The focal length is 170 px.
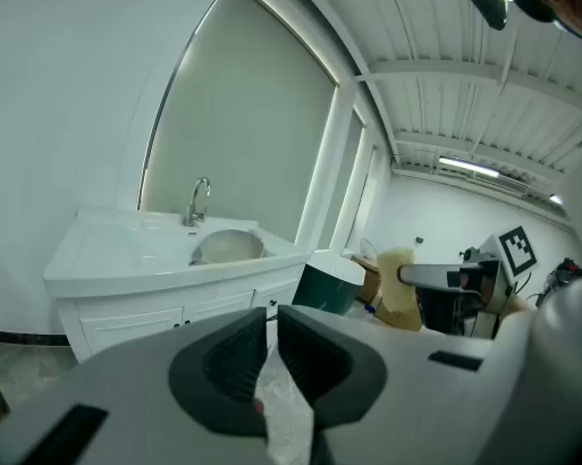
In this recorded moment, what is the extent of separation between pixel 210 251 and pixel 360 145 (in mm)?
2761

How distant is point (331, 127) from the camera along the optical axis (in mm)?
1708

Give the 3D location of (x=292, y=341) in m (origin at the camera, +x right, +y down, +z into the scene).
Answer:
(0.002, 0.063, 0.091)

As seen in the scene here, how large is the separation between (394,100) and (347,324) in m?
3.174

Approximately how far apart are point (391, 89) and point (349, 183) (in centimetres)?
153.8

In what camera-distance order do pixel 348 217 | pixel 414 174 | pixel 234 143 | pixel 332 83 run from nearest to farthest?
1. pixel 234 143
2. pixel 332 83
3. pixel 348 217
4. pixel 414 174

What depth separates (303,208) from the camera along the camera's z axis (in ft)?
6.161

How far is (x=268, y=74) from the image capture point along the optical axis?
0.982 m

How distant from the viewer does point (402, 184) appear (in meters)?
4.085

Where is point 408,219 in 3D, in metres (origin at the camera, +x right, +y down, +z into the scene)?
(3.061, -0.302, 4.030)

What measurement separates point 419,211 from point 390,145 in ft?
6.062

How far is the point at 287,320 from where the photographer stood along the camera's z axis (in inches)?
3.74

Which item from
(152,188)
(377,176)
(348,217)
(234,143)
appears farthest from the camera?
(377,176)

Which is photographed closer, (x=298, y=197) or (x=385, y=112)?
(x=298, y=197)

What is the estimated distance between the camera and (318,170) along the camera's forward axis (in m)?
1.801

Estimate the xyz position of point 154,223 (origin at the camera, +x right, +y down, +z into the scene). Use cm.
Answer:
(-60.0, -3.1, 62.2)

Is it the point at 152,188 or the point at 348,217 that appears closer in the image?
the point at 152,188

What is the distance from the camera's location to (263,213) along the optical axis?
1435mm

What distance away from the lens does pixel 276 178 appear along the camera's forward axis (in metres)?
1.417

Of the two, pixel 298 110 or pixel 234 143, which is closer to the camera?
pixel 234 143

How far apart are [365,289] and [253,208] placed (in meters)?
2.005

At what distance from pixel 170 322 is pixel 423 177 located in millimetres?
5278

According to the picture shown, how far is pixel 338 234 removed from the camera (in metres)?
2.767
